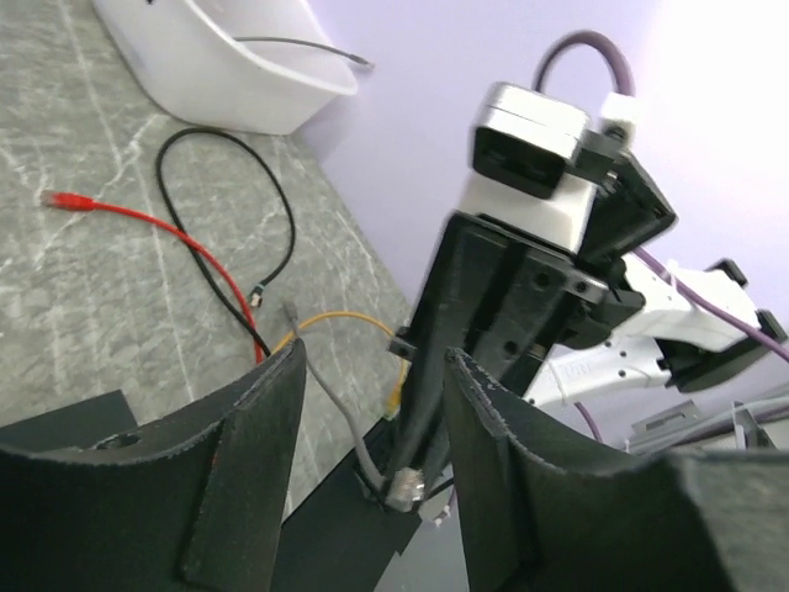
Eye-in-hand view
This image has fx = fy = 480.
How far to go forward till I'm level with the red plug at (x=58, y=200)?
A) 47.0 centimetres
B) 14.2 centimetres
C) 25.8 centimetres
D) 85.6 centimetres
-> C) 25.8 centimetres
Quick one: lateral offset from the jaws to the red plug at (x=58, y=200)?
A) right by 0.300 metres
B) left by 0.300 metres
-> B) left by 0.300 metres
